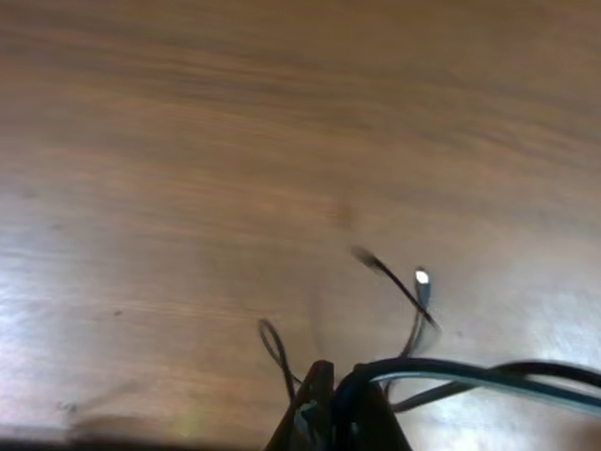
Prompt: What's the additional depth of the point at 63,408 compared with the point at 596,170 (centimetres)? No need to be exact.
Response: Roughly 7 centimeters farther from the camera.

Prompt: What distance separates the point at 300,290 from the camera (centimetres)? No need to be exact.
Response: 38 centimeters.

Prompt: Give me the depth of the point at 451,294. (in centimetres) No need to be exact.
Response: It's 38 centimeters away.

Prompt: Where along the depth axis is the point at 447,241, counting from the camera (centimetres)? No need to be exact.
Response: I'd say 37 centimeters.

Prompt: From the camera, how far is the point at 584,124 (centimetres)? No need to be exact.
Response: It's 34 centimeters away.

Prompt: Tell me the distance between the camera and the point at 433,137. (in centimetres) No need to be exact.
Response: Estimated at 34 centimeters.

